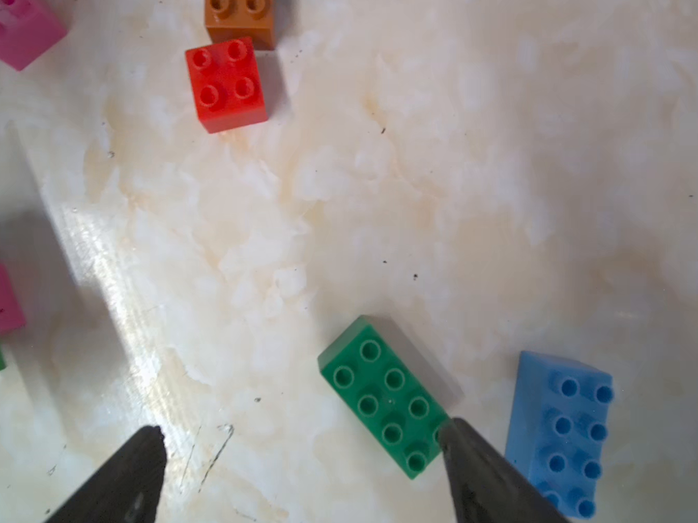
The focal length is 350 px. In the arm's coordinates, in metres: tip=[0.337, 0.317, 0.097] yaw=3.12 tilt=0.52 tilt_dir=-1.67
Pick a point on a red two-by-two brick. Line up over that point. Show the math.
Red two-by-two brick: at (223, 72)
Going straight down, the gripper lands at: (300, 364)
Error right in the picture ≈ -0.038 m
Error up in the picture ≈ 0.131 m
Picture right, in the arm's axes = (cos(yaw), sin(yaw)) = (cos(3.12), sin(3.12)) = (-1.000, 0.022)
Picture up, in the arm's axes = (-sin(yaw), cos(yaw)) = (-0.022, -1.000)
Move = error right × picture right + error up × picture up = -0.038 × (-1.000, 0.022) + 0.131 × (-0.022, -1.000) = (0.035, -0.132) m
New position = tip + move = (0.337, 0.317) + (0.035, -0.132) = (0.372, 0.185) m
Length of the move = √(0.035² + (-0.132)²) = 0.137 m
Already lined up (within 0.02 m)? 0.137 ≥ 0.02, so no
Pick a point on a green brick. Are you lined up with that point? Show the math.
Green brick: at (362, 368)
Going straight down, the gripper lands at: (300, 364)
Error right in the picture ≈ 0.028 m
Error up in the picture ≈ 0.003 m
Picture right, in the arm's axes = (cos(yaw), sin(yaw)) = (cos(3.12), sin(3.12)) = (-1.000, 0.022)
Picture up, in the arm's axes = (-sin(yaw), cos(yaw)) = (-0.022, -1.000)
Move = error right × picture right + error up × picture up = 0.028 × (-1.000, 0.022) + 0.003 × (-0.022, -1.000) = (-0.028, -0.002) m
New position = tip + move = (0.337, 0.317) + (-0.028, -0.002) = (0.309, 0.315) m
Length of the move = √((-0.028)² + (-0.002)²) = 0.028 m
Lined up (within 0.02 m)? 0.028 ≥ 0.02, so no
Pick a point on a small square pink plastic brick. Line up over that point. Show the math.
Small square pink plastic brick: at (2, 8)
Going straight down, the gripper lands at: (300, 364)
Error right in the picture ≈ -0.136 m
Error up in the picture ≈ 0.154 m
Picture right, in the arm's axes = (cos(yaw), sin(yaw)) = (cos(3.12), sin(3.12)) = (-1.000, 0.022)
Picture up, in the arm's axes = (-sin(yaw), cos(yaw)) = (-0.022, -1.000)
Move = error right × picture right + error up × picture up = -0.136 × (-1.000, 0.022) + 0.154 × (-0.022, -1.000) = (0.133, -0.157) m
New position = tip + move = (0.337, 0.317) + (0.133, -0.157) = (0.470, 0.160) m
Length of the move = √(0.133² + (-0.157)²) = 0.206 m
Already lined up (within 0.02 m)? 0.206 ≥ 0.02, so no
